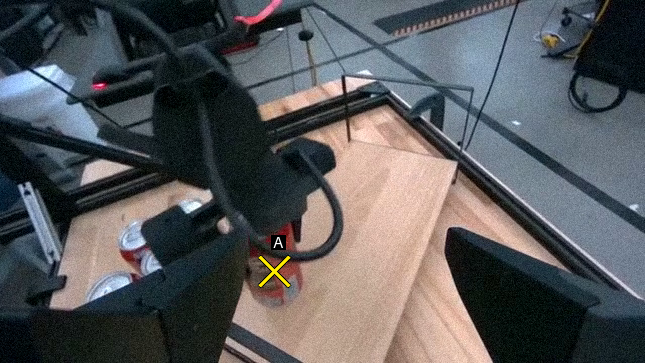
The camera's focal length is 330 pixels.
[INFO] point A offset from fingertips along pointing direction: 19 centimetres
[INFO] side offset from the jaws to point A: 6 centimetres to the left
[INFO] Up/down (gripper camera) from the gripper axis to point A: Down
